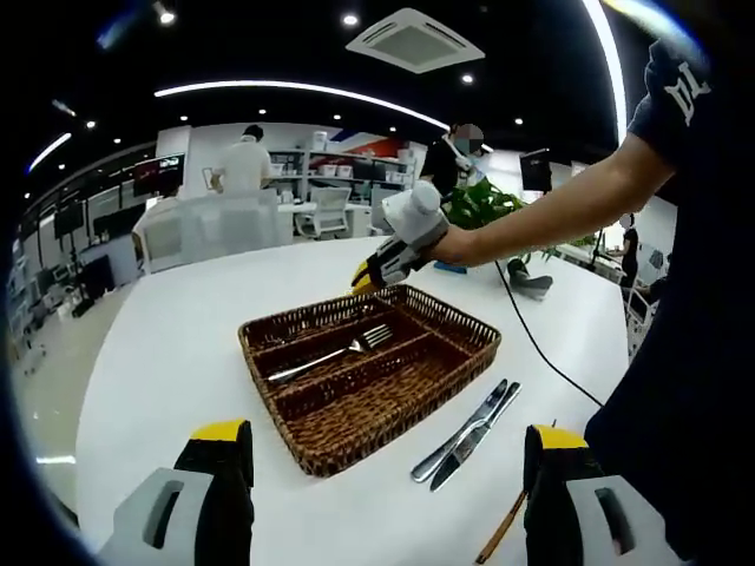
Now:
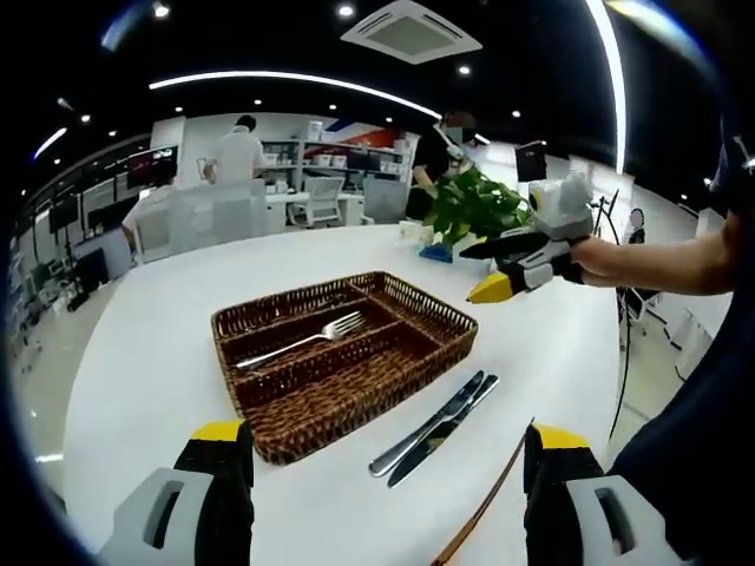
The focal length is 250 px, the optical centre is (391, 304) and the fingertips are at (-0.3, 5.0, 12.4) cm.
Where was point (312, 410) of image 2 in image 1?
[350, 422]
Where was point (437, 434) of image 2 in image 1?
[470, 439]
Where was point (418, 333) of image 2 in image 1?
[446, 344]
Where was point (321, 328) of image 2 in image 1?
[350, 340]
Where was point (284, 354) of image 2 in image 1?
[316, 366]
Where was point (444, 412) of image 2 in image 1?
[474, 419]
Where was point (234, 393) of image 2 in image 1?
[274, 407]
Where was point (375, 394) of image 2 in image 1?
[415, 404]
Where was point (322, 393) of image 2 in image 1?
[359, 404]
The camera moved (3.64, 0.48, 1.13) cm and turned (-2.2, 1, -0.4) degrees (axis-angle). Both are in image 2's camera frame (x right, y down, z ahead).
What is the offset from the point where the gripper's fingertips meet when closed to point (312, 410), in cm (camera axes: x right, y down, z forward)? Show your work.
In image 1: (350, 422)
Lens distortion: too large to triangulate
Estimated depth ≈ 24.9 cm
Right of the camera ≈ -8.8 cm
Down from the camera ≈ 11.8 cm
From the fingertips = (right, down, depth) - fingertips = (-8.8, 11.8, 24.9) - (-0.3, 5.0, 12.4) = (-8.5, 6.8, 12.5) cm
Between the fingers? no
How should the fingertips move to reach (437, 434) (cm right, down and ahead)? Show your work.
In image 1: (470, 439)
Lens distortion: too large to triangulate
Estimated depth ≈ 24.8 cm
Right of the camera ≈ 5.1 cm
Down from the camera ≈ 14.4 cm
From the fingertips = (right, down, depth) - fingertips = (5.1, 14.4, 24.8) - (-0.3, 5.0, 12.4) = (5.4, 9.4, 12.4) cm
Between the fingers? no
